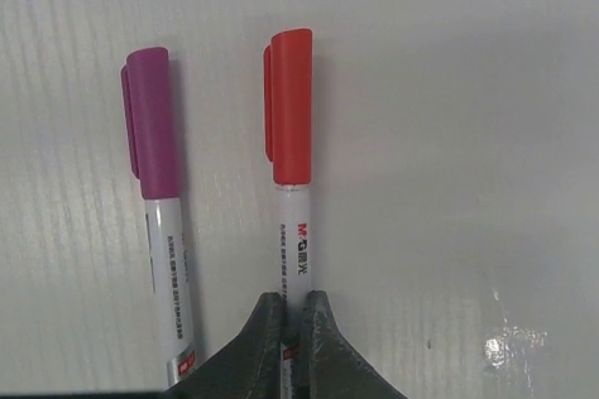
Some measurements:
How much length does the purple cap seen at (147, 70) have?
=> End to end, the purple cap seen at (147, 70) spans about 0.041 m.
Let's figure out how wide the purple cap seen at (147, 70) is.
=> Edge to edge, the purple cap seen at (147, 70) spans 0.014 m.
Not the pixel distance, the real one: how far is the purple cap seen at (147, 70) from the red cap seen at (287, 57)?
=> The vector from the purple cap seen at (147, 70) to the red cap seen at (287, 57) has a length of 0.040 m.
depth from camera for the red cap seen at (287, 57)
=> As far as I can tell, the red cap seen at (287, 57) is 0.129 m from the camera.
